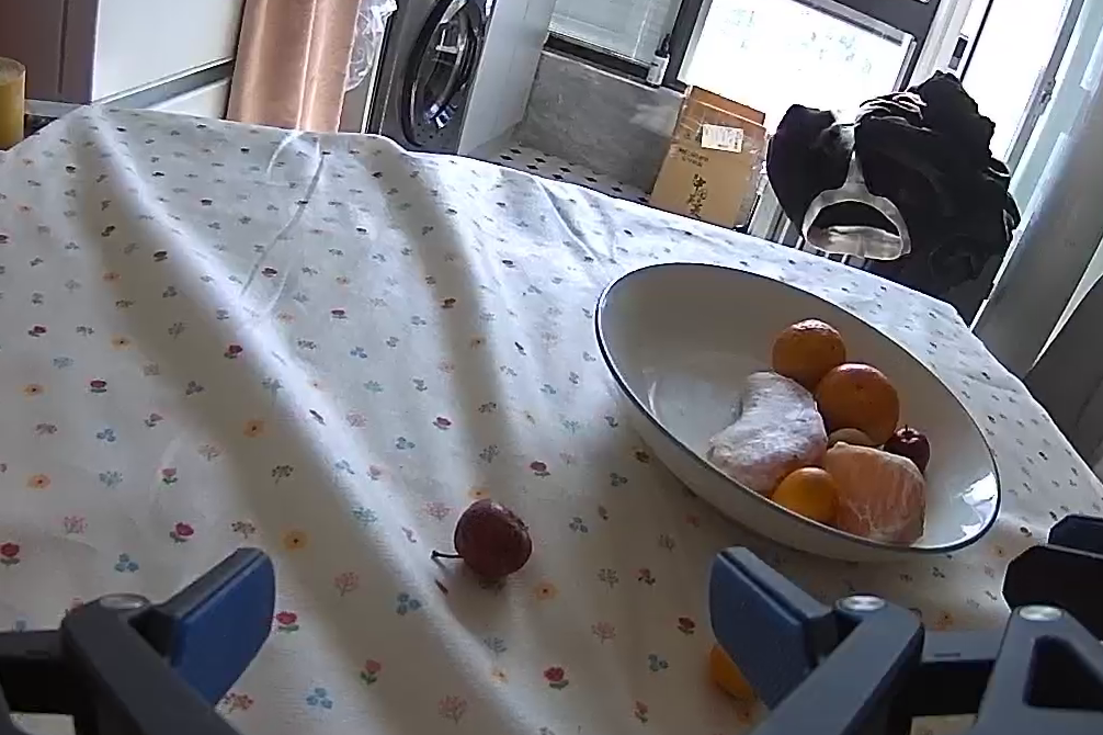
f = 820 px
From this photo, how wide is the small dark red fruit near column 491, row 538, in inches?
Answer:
roughly 1.0 inches
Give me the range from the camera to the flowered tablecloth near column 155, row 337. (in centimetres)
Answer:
roughly 31.8 centimetres
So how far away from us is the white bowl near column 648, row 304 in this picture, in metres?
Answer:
roughly 0.391 metres
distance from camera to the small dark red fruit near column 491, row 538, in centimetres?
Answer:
roughly 25.6 centimetres
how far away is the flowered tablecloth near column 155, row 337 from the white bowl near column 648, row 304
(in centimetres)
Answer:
roughly 22.8 centimetres
